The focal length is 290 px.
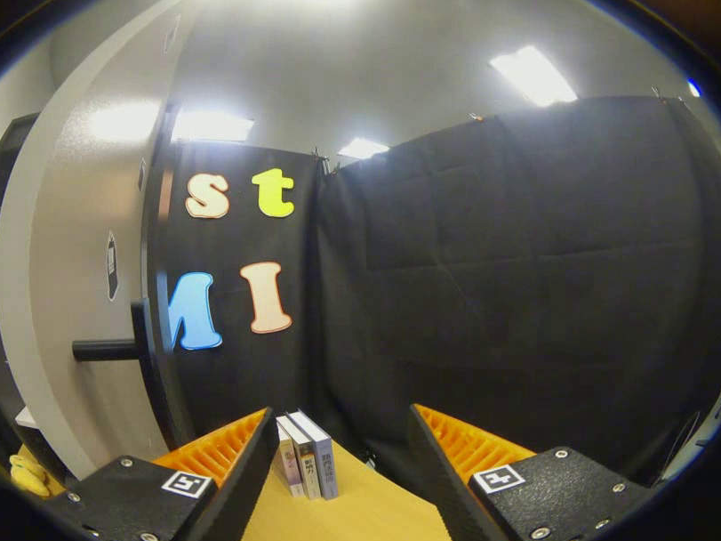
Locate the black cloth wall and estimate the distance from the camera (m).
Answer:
(524,268), 0.717 m

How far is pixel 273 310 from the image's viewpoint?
106.0 cm

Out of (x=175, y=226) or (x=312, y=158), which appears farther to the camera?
(x=312, y=158)

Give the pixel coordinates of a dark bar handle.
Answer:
[105,348]

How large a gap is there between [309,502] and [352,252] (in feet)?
3.170

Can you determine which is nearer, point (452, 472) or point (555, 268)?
point (452, 472)

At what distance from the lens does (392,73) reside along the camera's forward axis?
1947mm

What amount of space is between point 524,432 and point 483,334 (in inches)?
15.17

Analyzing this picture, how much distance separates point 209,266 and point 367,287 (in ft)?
1.928

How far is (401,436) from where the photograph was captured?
90.5 centimetres

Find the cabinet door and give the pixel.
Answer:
(80, 250)

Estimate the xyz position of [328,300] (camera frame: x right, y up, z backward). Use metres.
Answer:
(-0.127, -0.135, -1.150)

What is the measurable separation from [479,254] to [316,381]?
84.7cm

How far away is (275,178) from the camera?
115.3 centimetres

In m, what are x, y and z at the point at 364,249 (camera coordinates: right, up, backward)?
(0.017, 0.092, -1.106)

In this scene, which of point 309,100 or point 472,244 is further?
point 309,100

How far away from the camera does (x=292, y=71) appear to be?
68.71 inches

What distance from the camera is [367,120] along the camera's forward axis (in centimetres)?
257.2

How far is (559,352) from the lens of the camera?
0.617 metres

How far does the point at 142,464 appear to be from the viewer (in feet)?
0.185
